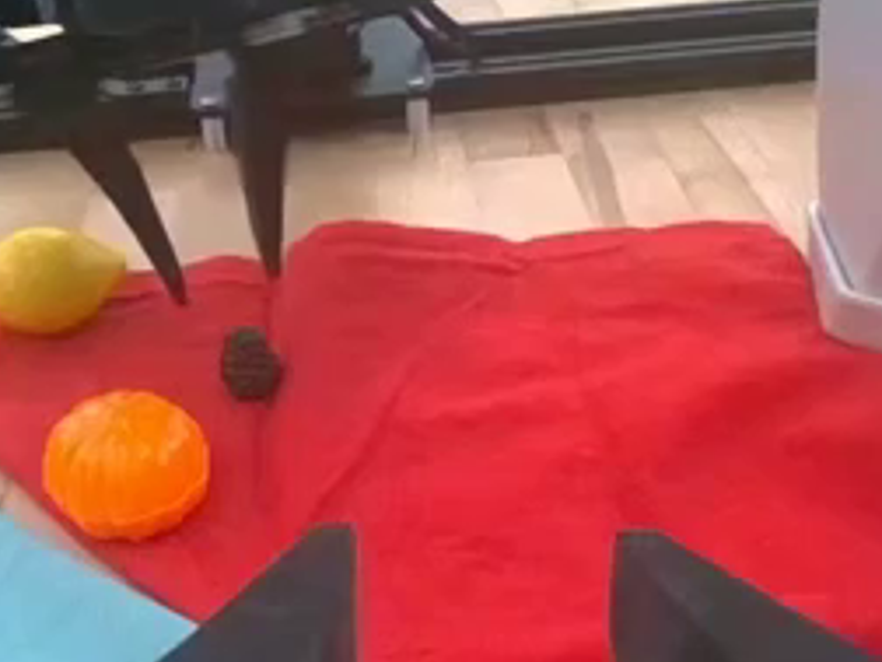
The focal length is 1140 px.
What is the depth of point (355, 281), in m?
0.467
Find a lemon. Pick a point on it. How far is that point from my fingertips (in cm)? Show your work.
Where the fingertips would meet: at (483, 609), depth ≈ 10.9 cm
Lemon: at (47, 278), depth ≈ 44.9 cm
Forward = object depth - fingertip depth = 44.9 - 10.9 = 34.0 cm
Right of the fingertips ≈ -14.0 cm
Down from the fingertips ≈ -7.3 cm
Total distance = √(forward² + right² + down²) = √(34.0² + (-14.0)² + (-7.3)²) = 37.5 cm
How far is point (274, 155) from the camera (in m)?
0.396
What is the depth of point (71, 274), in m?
0.454
